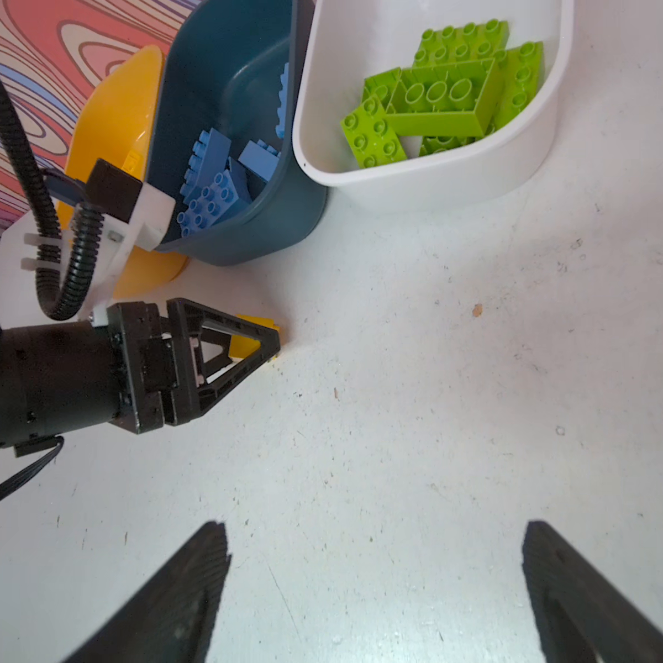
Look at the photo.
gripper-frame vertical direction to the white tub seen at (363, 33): up
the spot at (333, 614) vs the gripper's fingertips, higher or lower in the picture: lower
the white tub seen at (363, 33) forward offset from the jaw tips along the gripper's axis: 31.0 cm
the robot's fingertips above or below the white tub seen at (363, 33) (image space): below
